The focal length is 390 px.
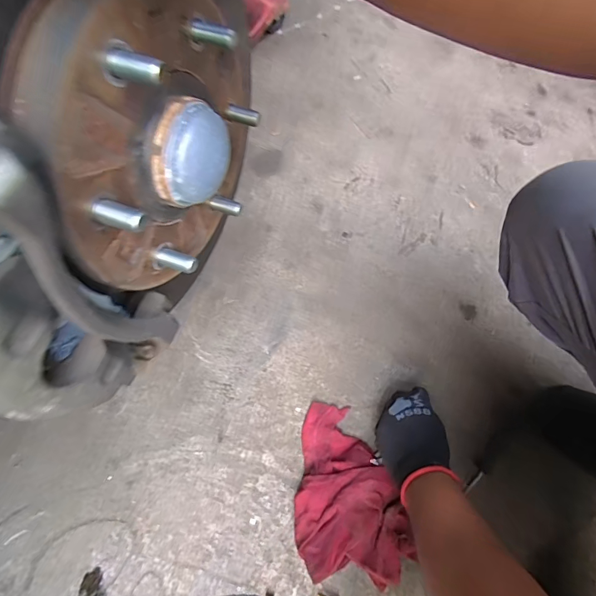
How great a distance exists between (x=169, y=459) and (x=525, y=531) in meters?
0.48

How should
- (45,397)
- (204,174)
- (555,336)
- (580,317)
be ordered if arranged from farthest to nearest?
(555,336), (580,317), (204,174), (45,397)

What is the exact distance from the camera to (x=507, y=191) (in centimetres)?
72.1

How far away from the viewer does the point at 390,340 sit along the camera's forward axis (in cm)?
62.4

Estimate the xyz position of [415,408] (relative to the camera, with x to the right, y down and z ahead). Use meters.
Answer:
(0.146, 0.136, 0.485)

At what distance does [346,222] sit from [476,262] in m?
0.24

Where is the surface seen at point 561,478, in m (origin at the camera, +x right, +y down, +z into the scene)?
(0.369, 0.251, 0.540)

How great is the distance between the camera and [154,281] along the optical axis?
268mm

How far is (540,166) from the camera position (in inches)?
30.26

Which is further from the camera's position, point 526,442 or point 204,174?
point 526,442

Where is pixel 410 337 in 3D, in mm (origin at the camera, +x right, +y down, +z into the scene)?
(182, 63, 623)

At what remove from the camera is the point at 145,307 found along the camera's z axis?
0.28 m

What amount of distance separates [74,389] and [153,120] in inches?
5.89

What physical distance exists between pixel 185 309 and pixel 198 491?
10.26 inches

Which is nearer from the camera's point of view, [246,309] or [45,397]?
[45,397]

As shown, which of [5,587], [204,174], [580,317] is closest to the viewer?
[204,174]

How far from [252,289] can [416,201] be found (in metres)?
0.35

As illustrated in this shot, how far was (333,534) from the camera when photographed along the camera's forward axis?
0.49 meters

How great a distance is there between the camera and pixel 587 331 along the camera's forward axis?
0.34 metres

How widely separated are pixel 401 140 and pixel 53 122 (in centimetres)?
73.1

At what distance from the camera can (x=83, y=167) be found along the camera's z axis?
18.2 cm

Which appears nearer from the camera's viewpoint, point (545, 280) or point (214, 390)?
point (545, 280)

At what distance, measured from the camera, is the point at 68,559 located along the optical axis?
1.714 ft
